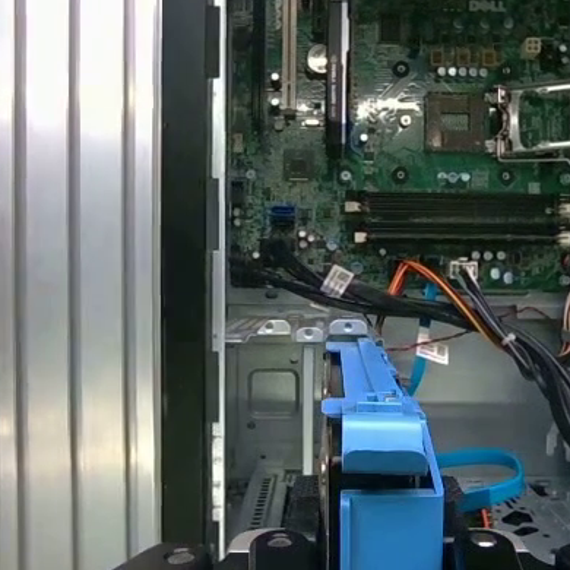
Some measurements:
Operator: How wide is the square chip seen at (x=456, y=117), for grasping purposes? Report lengths in inches. Format: JSON
Robot: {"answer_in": 1.6}
Operator: distance camera the circuit board
Report lengths in inches. Format: JSON
Robot: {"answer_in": 16.1}
Operator: What's the length of the vector from the circuit board seen at (x=364, y=66) to the square chip seen at (x=456, y=117)? Report lengths in inches. Format: JSON
Robot: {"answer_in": 2.9}
